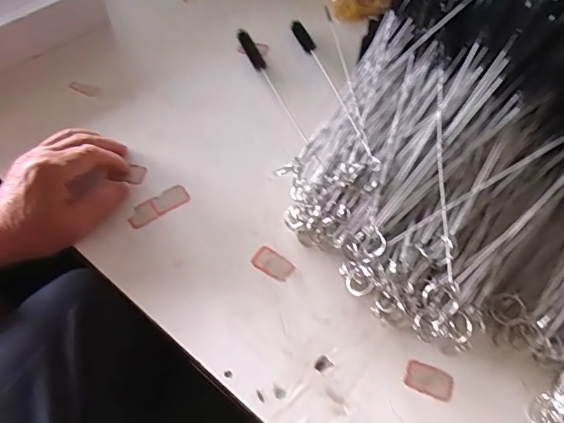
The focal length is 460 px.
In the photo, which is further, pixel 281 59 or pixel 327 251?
pixel 281 59

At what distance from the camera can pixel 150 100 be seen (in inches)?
21.79

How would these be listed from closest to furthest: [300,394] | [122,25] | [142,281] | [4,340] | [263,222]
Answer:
[300,394], [142,281], [263,222], [4,340], [122,25]

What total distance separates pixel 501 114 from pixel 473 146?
39mm

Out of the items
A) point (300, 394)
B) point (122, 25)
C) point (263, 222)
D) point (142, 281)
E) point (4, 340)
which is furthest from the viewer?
point (122, 25)

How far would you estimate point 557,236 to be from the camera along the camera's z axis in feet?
1.371

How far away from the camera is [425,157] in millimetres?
403

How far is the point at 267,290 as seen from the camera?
40.0 centimetres

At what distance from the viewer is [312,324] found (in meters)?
0.385

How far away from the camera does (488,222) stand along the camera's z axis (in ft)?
1.295

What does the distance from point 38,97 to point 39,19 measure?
11.2cm

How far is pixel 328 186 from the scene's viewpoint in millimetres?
408

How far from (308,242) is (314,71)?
0.220 metres

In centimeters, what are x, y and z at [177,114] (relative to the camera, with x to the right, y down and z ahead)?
(-12.3, -11.4, 53.8)

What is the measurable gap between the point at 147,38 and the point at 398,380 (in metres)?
0.529

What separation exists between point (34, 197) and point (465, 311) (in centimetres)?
35.6

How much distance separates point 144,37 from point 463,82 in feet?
1.383

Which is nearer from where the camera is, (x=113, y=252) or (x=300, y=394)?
(x=300, y=394)

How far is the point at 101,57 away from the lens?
600 mm

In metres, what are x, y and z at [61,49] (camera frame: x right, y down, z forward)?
(-0.270, -0.199, 0.557)

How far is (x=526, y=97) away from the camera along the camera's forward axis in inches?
16.30

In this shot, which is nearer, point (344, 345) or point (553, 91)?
point (344, 345)

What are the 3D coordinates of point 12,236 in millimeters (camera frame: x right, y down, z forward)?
(-221, 20, 372)
